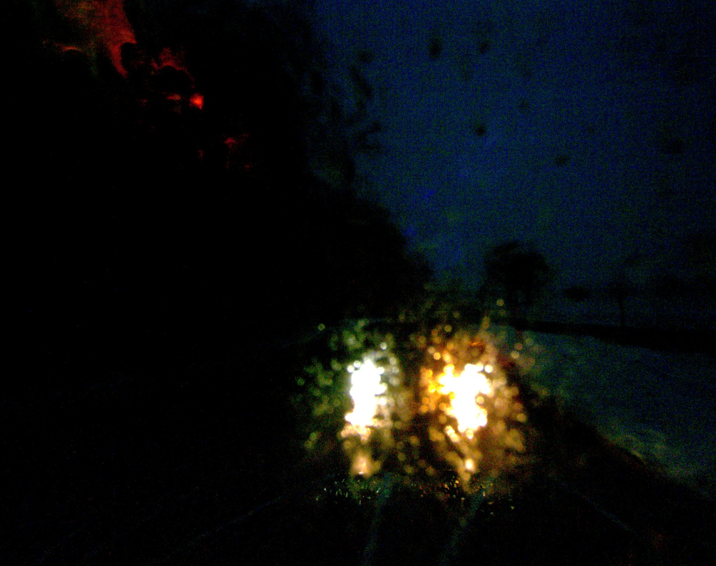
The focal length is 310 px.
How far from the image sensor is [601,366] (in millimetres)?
6180

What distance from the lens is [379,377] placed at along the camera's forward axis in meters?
3.89

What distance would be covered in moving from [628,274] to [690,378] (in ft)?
12.5

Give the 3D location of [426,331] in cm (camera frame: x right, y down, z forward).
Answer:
(112, 80, 502)

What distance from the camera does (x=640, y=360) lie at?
6.51 meters

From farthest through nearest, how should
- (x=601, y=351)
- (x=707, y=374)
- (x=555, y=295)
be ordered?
(x=555, y=295) > (x=601, y=351) > (x=707, y=374)

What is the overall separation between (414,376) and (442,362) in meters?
0.59

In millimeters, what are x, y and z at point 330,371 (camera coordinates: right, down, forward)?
(-747, 2437, 8570)

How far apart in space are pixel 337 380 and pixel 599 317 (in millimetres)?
23529

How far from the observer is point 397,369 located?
159 inches

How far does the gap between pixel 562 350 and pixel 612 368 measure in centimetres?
283

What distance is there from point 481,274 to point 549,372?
158ft

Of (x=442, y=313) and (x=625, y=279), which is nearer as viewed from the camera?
(x=625, y=279)

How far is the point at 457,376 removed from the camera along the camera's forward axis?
3.64m

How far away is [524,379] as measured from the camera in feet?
19.3

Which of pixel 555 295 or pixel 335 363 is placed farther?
pixel 555 295

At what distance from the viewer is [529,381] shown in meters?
5.70

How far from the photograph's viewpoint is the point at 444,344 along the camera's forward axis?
218 inches

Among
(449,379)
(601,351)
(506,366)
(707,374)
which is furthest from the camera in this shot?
(601,351)

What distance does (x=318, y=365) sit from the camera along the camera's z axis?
31.5 ft

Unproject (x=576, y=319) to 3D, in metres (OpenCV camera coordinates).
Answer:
(17.63, 2.91, 23.59)

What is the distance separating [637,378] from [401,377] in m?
4.69

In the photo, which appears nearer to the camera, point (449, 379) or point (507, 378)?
point (449, 379)
